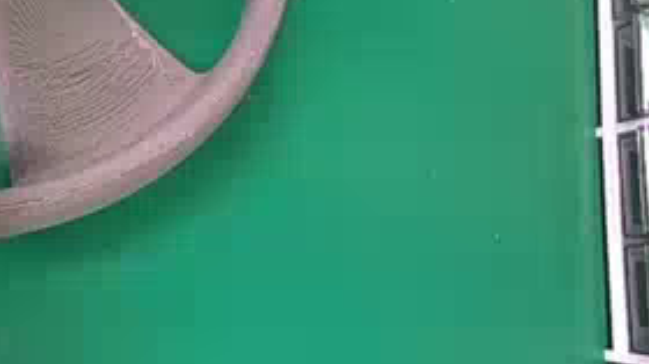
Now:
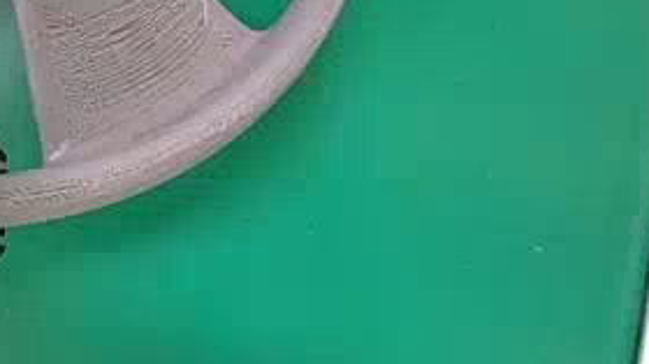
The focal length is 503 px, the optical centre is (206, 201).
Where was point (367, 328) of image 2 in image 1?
[348, 331]
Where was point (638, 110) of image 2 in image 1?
[563, 101]
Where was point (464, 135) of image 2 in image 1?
[409, 141]
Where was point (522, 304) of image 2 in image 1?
[492, 292]
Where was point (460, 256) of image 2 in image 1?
[425, 252]
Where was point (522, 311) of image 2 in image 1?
[493, 298]
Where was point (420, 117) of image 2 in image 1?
[366, 129]
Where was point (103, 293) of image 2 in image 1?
[92, 327]
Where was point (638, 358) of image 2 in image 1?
[611, 330]
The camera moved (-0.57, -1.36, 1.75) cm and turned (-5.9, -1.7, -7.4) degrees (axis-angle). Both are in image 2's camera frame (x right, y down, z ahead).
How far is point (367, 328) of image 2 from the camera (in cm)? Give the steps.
Match in image 1: (348, 331)
Lens distortion: small
Corrected for the turn = (348, 331) rotated by (5.9, 1.7, 7.4) degrees = (346, 296)
Parallax in y = 296 − 328 = -32 px
Pixels from centre = 296 − 201 = 95 px
Depth = (focal length × move down − pixels from centre × move ahead) ÷ parallax = (503 × (-1.36) − 95 × 1.75) ÷ (-32) = (-684.08 − 166.25) ÷ (-32) = -850.33 ÷ (-32) = 26.6 cm
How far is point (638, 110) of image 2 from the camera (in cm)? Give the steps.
Match in image 1: (563, 101)
Lens distortion: too large to triangulate
Depth by eye ≈ 32.5 cm
